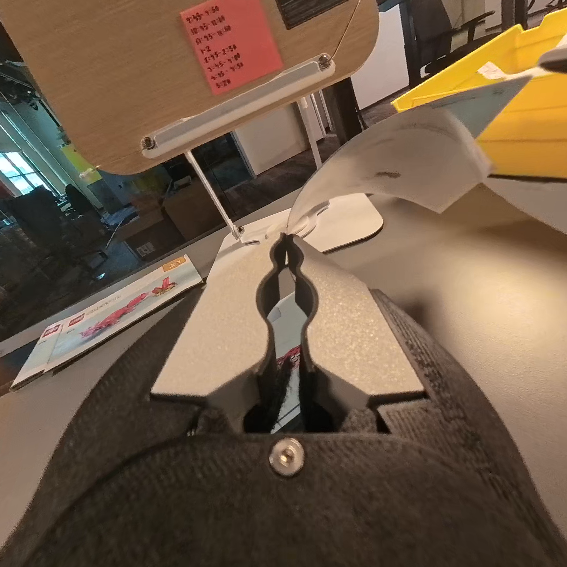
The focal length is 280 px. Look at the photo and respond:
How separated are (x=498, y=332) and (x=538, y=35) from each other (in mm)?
407

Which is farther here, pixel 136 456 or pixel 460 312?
pixel 460 312

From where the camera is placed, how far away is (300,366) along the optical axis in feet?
0.65

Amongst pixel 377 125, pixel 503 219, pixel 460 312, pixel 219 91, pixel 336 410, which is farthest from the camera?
pixel 219 91

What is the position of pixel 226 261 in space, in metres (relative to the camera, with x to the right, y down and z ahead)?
(-0.076, -0.031, 0.383)

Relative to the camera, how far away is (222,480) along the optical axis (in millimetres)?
50

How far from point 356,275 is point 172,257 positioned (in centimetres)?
34.5

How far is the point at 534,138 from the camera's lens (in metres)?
0.22

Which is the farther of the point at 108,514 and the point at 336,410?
the point at 336,410

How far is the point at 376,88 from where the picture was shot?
13.582 ft

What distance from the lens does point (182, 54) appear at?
269 millimetres

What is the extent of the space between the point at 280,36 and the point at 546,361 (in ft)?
1.13

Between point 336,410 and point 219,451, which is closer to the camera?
point 219,451

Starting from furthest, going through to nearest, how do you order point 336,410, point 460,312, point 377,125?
point 460,312, point 377,125, point 336,410

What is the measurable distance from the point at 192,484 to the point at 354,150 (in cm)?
12.3

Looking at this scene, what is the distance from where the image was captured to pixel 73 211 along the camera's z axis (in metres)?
4.38

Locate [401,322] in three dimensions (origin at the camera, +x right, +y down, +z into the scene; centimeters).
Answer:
(3.5, 1.1, 8.3)

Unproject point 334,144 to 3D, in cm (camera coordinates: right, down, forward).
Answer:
(65.5, -178.2, 345.2)

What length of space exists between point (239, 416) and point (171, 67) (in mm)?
335

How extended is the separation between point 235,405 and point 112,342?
1.084ft

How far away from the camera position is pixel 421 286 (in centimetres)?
21.8

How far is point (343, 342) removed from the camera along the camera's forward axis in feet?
0.26

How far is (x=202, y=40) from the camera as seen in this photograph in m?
0.27
